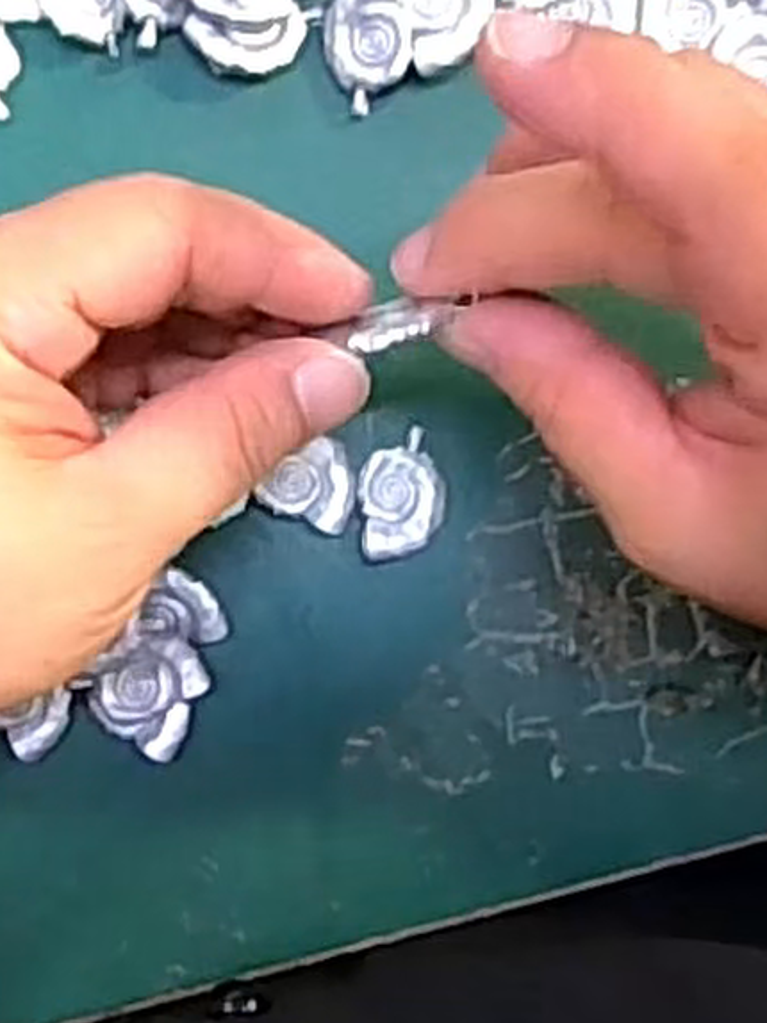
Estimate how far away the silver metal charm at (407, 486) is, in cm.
28.6
